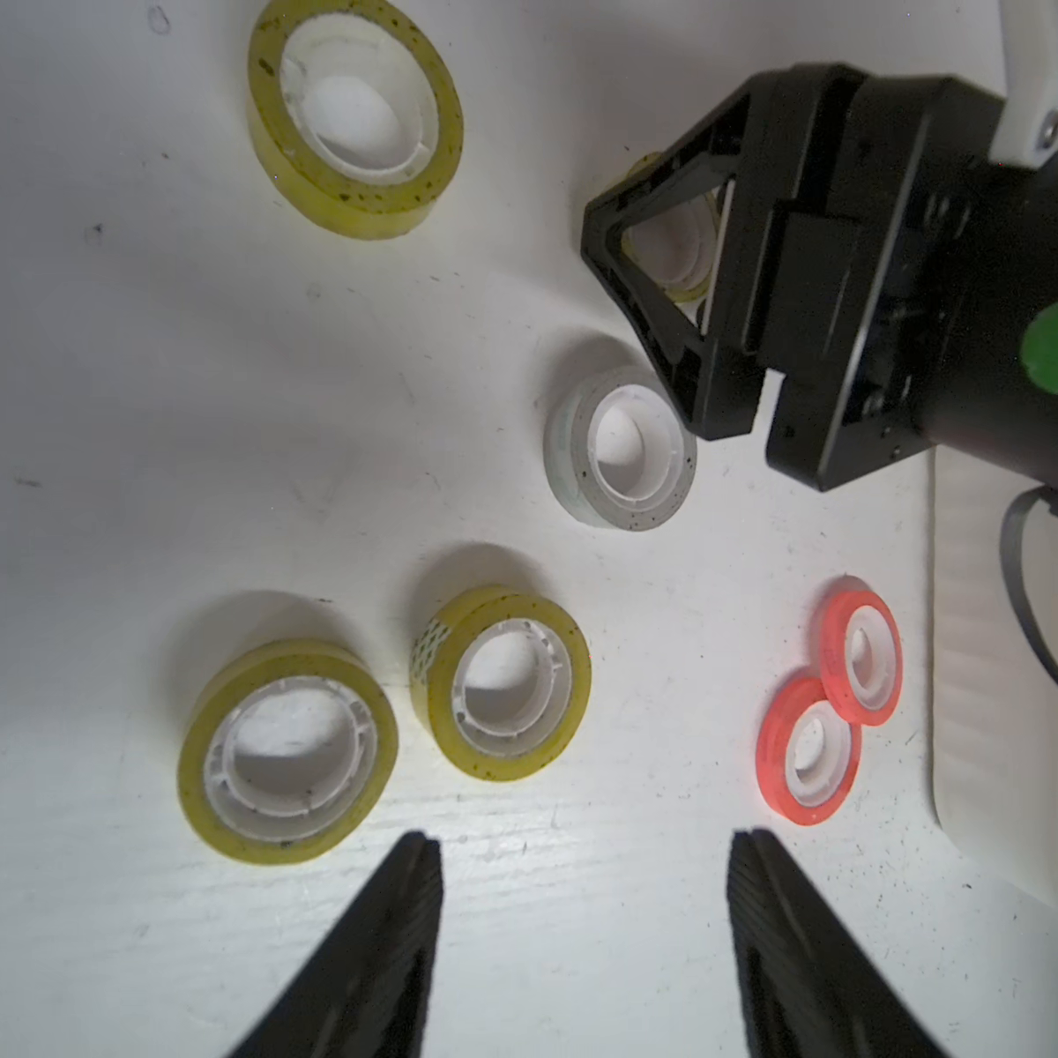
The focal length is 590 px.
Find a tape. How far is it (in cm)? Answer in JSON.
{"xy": [355, 119], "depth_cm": 15.3}
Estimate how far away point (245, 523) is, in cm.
14.3
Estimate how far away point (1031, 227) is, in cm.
9.1
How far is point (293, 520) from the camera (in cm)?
14.9
